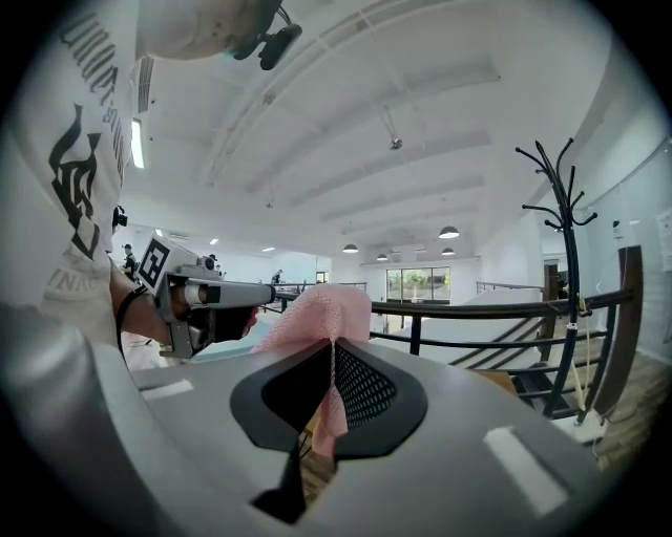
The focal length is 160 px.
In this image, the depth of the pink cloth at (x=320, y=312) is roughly eleven centimetres.
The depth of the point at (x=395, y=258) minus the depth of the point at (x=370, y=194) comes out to two hundred forty-one centimetres.
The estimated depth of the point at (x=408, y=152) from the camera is two hundred seventy-three centimetres.
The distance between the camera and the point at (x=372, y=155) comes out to two hundred ninety-five centimetres.
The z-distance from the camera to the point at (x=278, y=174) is three hundred forty-one centimetres.
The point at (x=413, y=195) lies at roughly four hundred three centimetres from the camera.
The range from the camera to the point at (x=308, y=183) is three hundred ninety-seven centimetres.
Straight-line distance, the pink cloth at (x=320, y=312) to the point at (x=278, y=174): four hundred eighteen centimetres.
